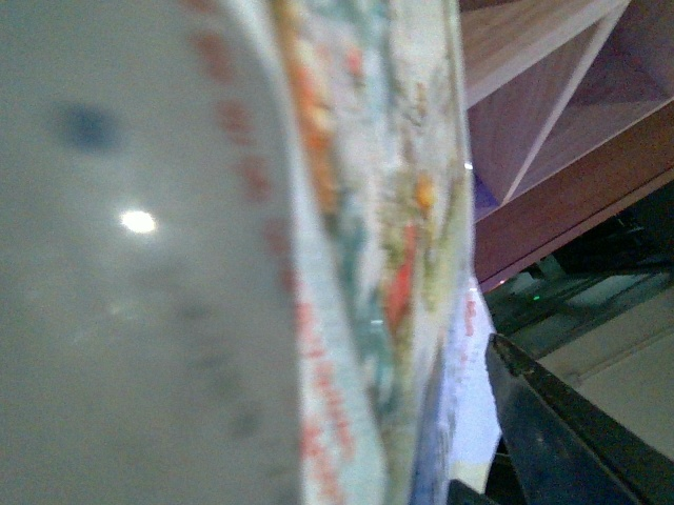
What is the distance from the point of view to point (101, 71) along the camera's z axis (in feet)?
0.23

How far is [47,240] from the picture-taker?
0.06m

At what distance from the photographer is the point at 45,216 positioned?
64mm

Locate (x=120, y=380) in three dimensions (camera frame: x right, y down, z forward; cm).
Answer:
(-3.4, 1.9, 6.6)

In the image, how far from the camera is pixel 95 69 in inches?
2.72

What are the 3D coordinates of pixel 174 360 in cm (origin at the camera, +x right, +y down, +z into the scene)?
(-2.7, 1.7, 7.0)

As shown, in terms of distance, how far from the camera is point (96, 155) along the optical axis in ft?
0.22

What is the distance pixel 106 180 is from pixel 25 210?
12 millimetres

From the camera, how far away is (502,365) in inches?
3.53

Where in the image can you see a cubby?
(590, 95)

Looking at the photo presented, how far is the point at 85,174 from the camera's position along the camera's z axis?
67 millimetres

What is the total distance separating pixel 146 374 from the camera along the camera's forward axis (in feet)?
0.22

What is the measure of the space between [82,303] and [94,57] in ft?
0.13
